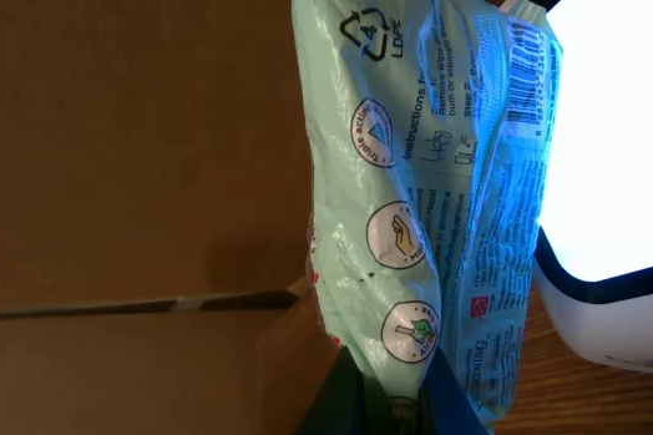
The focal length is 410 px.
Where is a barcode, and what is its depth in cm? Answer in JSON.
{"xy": [527, 54], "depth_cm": 10.8}
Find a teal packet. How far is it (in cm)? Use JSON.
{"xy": [430, 72], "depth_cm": 8.5}
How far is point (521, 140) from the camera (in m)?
0.11
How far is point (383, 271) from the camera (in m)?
0.07
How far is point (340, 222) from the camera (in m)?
0.08
